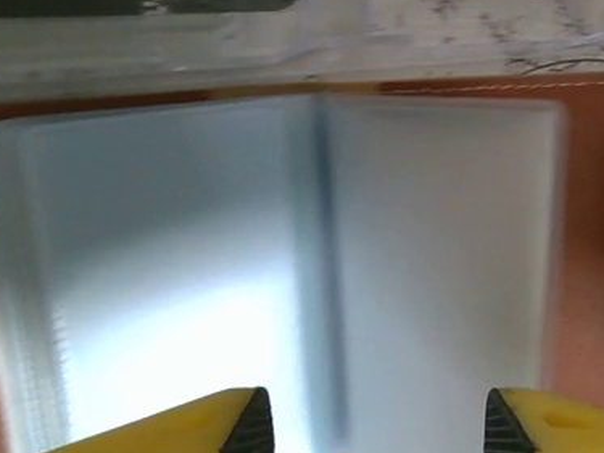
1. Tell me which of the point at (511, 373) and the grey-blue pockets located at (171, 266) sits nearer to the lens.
The point at (511, 373).
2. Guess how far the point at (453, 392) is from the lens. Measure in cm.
12.1 centimetres.
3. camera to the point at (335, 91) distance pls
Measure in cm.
15.6 centimetres.
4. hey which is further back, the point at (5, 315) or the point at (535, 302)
The point at (5, 315).
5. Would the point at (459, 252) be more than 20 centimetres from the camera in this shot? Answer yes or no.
No.
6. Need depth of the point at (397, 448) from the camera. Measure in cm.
14.0 centimetres.
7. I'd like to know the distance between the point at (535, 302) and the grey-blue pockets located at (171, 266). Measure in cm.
7.4 centimetres.
